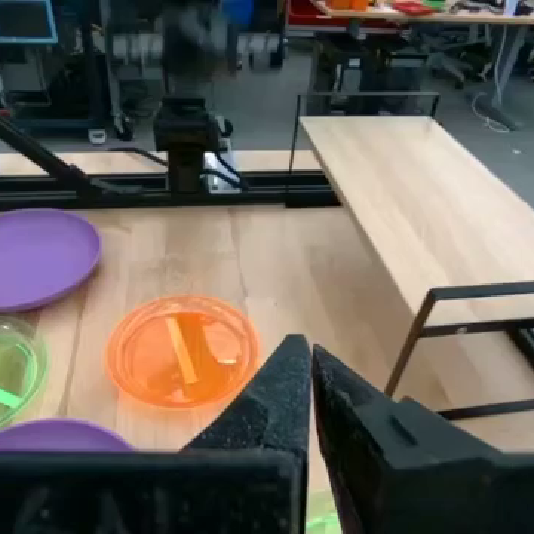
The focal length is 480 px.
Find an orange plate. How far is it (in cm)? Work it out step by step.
Location: (183, 350)
Edge pixels: (107, 351), (257, 351)
Size in pixels = 257 - 107 = 150 px
Physical size ≈ 15.4 cm
Distance from the camera = focal length × physical size / size in pixels = 480 × 15.4 / 150 = 49.3 cm
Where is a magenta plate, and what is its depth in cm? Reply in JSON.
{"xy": [21, 257], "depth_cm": 59.8}
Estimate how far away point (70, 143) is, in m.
2.684
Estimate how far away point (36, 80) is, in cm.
254.2
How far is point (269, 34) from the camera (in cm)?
49.4
